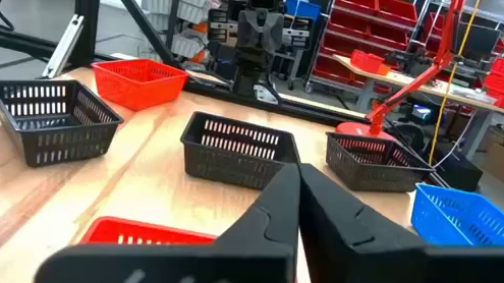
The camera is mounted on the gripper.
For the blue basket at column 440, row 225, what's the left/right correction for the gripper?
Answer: Right: 0.198 metres
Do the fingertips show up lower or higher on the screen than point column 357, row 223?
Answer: Higher
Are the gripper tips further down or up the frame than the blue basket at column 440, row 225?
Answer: Up
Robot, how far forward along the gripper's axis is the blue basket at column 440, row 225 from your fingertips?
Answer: 0.226 metres
